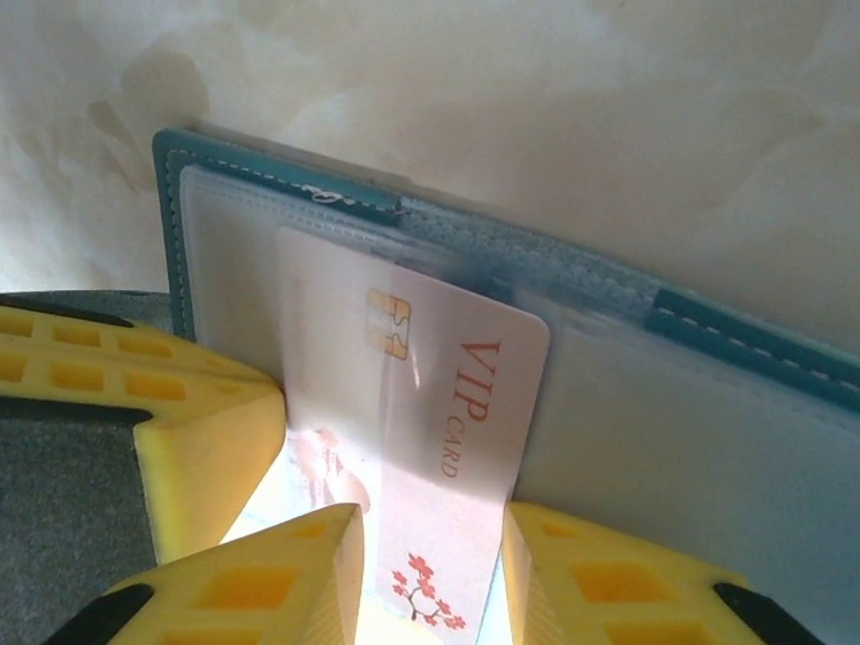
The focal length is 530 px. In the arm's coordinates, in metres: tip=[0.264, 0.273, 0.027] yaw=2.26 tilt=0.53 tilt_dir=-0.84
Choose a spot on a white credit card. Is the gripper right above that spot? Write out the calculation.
White credit card: at (430, 390)
Spot straight below the gripper: (461, 489)
Gap right in the image ≈ -0.008 m
Gap up in the image ≈ 0.021 m
Image right, in the arm's axes = (cos(yaw), sin(yaw)) = (cos(2.26), sin(2.26)) = (-0.636, 0.772)
Image up, in the arm's axes = (-sin(yaw), cos(yaw)) = (-0.772, -0.636)
Move = gap right × image right + gap up × image up = -0.008 × (-0.636, 0.772) + 0.021 × (-0.772, -0.636) = (-0.011, -0.020) m
Target = tip + move = (0.264, 0.273) + (-0.011, -0.020) = (0.253, 0.253) m
Distance to move = √((-0.011)² + (-0.020)²) = 0.023 m
Lined up (within 0.02 m)? 0.023 ≥ 0.02, so no
